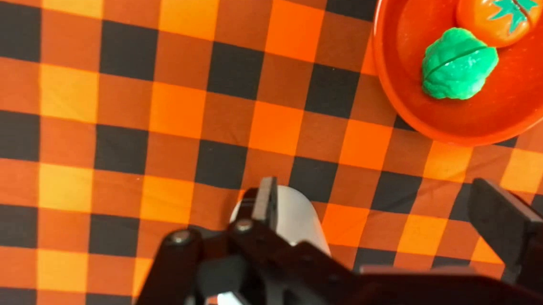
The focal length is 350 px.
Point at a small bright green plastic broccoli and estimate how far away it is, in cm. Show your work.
Location: (459, 64)
Edge pixels: (426, 49), (483, 85)
Apparent span = √((483 - 426)² + (85 - 49)²) = 67 px
Physical span ≈ 5.2 cm
Distance = focal length × physical span / apparent span = 350 × 5.2 / 67 = 27.2 cm
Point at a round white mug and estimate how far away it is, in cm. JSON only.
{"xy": [298, 212], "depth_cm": 27.8}
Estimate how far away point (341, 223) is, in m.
0.339
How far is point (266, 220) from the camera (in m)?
0.124
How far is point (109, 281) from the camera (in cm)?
33.0
